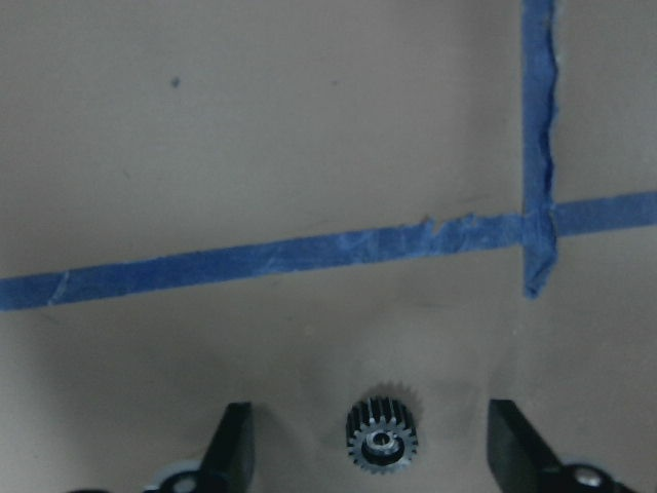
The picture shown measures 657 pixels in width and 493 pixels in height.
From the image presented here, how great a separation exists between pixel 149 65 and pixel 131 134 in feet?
0.06

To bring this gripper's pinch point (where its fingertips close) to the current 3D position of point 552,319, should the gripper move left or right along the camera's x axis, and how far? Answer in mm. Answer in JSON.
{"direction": "right", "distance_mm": 55}

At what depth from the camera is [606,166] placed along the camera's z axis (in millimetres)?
131

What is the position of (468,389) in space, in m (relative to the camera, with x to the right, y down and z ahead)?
(0.044, 0.045, 0.152)

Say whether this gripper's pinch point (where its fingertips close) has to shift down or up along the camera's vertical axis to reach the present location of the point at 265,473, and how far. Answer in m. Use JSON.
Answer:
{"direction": "down", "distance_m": 0.019}

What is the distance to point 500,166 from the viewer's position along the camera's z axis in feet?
0.43

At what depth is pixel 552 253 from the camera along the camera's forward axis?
13.8 cm

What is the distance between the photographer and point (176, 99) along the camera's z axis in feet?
0.41

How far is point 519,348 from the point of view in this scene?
0.15 m

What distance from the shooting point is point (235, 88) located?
0.12 m

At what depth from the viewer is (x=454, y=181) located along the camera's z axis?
0.431 ft

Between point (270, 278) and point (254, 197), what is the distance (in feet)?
0.08

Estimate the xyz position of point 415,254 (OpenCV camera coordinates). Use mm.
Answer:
(24, 2, 137)

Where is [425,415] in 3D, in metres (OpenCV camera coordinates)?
(0.031, 0.054, 0.154)

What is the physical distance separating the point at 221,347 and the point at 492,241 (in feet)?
0.28

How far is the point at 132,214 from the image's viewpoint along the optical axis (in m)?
0.13

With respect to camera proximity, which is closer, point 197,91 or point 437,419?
point 197,91

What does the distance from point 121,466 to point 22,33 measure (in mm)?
133

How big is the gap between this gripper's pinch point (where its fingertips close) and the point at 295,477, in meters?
0.03

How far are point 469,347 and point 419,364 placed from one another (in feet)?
0.05

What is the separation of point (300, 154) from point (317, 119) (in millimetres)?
10

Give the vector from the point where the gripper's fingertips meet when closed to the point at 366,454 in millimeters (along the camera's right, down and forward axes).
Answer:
(-1, 7, -10)

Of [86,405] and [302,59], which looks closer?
[302,59]

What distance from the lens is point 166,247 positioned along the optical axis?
0.14m

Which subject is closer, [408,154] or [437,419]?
[408,154]
